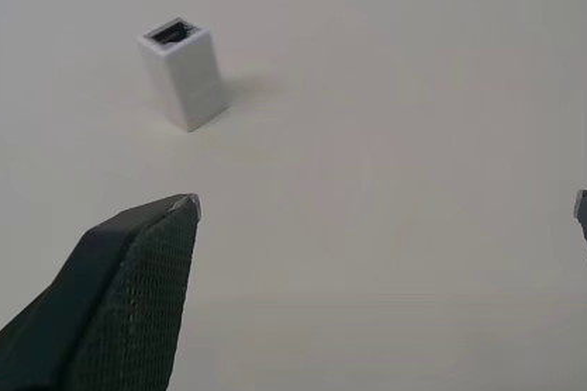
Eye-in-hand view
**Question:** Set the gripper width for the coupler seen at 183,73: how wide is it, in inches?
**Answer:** Something like 0.9 inches.

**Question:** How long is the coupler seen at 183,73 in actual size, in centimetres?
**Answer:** Roughly 3.6 centimetres.

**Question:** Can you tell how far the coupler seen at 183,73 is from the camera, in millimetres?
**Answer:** Roughly 188 millimetres.

